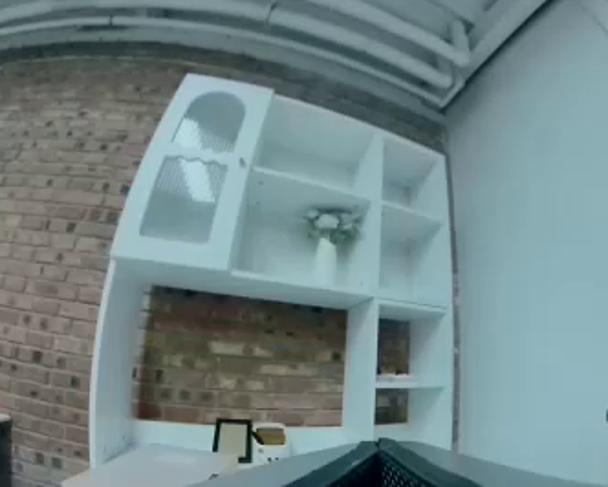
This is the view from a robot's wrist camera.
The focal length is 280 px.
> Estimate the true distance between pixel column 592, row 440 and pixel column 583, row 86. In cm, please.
130.7
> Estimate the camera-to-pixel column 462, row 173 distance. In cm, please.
138.2
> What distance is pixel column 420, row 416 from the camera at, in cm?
77.8
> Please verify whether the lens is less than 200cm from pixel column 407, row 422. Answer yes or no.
yes
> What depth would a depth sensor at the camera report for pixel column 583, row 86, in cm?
72.1
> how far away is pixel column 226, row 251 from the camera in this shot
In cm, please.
70.4
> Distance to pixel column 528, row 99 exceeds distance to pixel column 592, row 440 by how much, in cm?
60.0
